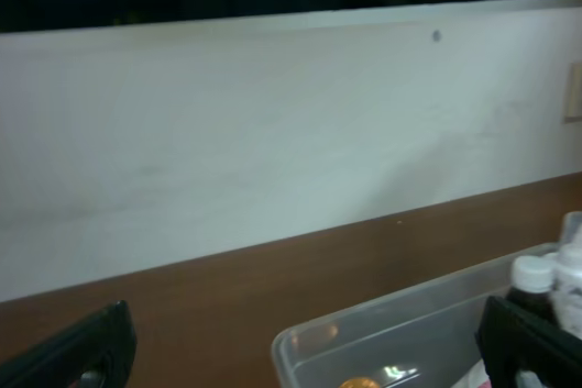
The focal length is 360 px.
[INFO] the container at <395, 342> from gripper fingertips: 26.2 centimeters
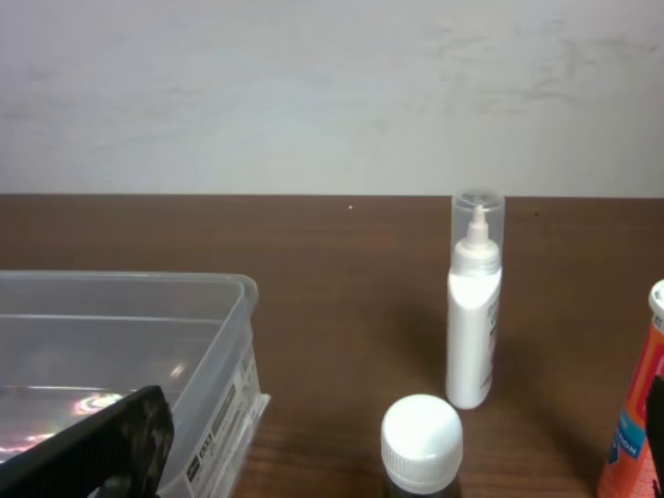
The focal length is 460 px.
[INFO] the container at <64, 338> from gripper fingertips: 31.9 centimeters
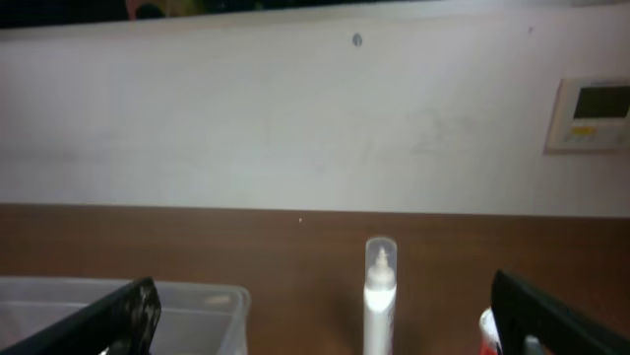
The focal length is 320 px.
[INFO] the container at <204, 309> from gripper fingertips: 28.9 centimeters
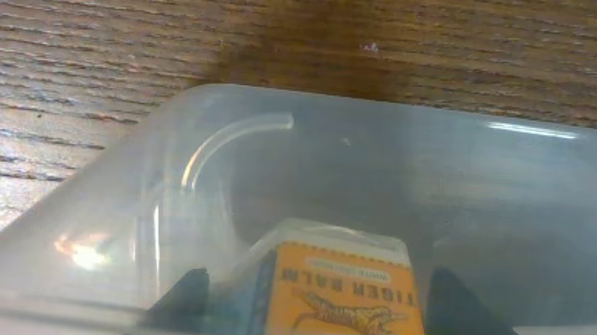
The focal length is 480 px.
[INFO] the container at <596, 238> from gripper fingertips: 6.5 centimeters
